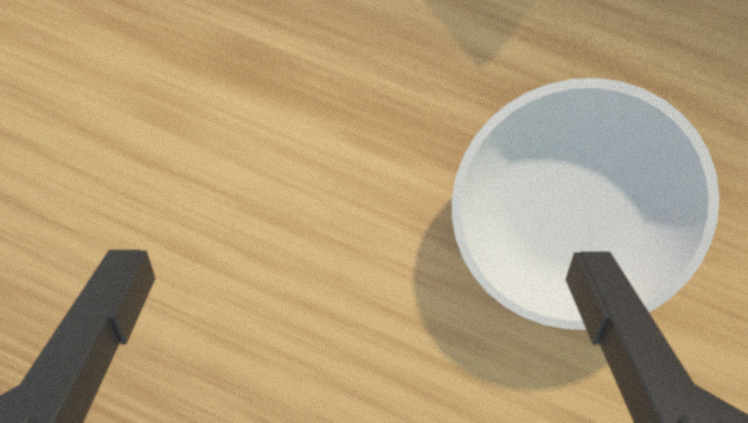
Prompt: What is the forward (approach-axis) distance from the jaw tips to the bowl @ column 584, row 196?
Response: About 5.9 centimetres.

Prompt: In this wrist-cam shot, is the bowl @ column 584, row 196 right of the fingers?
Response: Yes.

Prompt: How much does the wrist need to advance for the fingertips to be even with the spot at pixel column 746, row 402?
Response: About 1.7 centimetres.

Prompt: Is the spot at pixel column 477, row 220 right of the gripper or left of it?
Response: Right.

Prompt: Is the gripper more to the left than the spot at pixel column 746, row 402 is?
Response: Yes.

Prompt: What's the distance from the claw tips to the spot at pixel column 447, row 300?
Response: About 8.8 centimetres.

